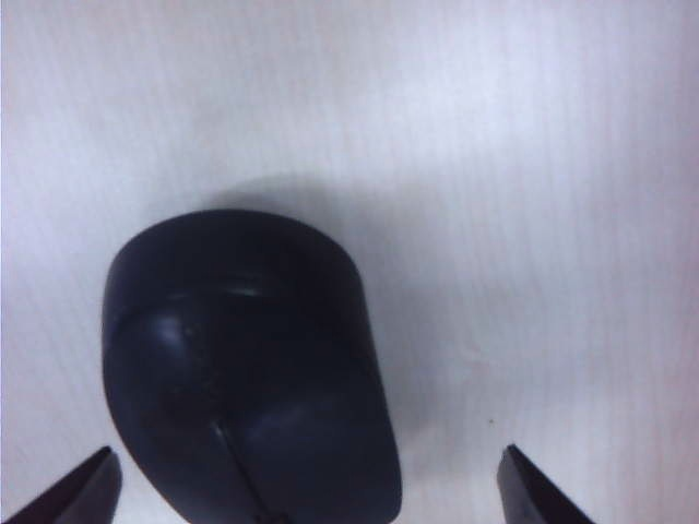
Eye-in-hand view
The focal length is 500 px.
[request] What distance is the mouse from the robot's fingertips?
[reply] 2.1 cm
